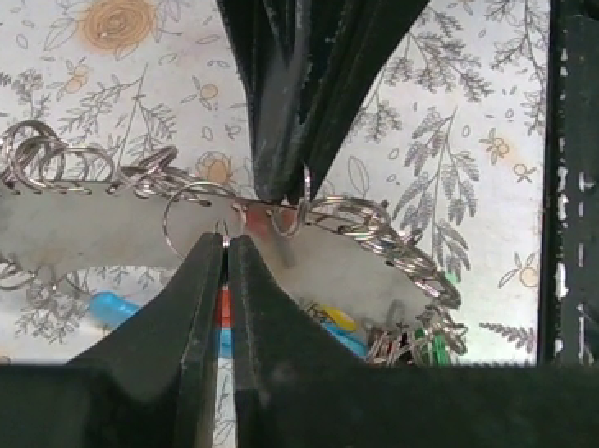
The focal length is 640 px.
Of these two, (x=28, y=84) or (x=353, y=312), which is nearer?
(x=353, y=312)

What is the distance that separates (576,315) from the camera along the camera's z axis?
278mm

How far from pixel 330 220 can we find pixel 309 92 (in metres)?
0.043

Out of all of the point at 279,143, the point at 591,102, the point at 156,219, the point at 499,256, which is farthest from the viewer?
the point at 591,102

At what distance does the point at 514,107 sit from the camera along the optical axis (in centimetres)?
31.8

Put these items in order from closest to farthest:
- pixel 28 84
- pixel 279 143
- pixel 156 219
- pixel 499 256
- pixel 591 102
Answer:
pixel 279 143
pixel 156 219
pixel 499 256
pixel 591 102
pixel 28 84

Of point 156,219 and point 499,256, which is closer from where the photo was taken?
point 156,219

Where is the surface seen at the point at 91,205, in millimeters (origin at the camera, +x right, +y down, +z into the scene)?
(-62, -5, 186)

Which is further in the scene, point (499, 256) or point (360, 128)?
point (360, 128)

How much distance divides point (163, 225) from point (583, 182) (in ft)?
0.667

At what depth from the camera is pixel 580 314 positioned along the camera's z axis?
0.911 ft

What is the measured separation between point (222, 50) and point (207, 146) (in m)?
0.061

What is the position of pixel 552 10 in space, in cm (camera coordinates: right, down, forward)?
(13.5, -11.4, 34.5)

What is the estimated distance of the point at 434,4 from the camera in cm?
34.5

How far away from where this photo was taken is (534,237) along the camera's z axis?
11.49 inches

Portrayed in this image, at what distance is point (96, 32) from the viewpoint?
349mm

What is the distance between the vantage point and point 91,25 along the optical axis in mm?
352

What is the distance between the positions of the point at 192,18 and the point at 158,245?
196mm

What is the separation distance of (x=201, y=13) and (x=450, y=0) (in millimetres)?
138

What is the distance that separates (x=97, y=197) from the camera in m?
0.182

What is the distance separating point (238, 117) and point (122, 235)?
0.141 meters

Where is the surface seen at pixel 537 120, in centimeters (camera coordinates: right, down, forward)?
(11.4, -5.0, 31.4)

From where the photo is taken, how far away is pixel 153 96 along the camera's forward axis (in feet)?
1.085
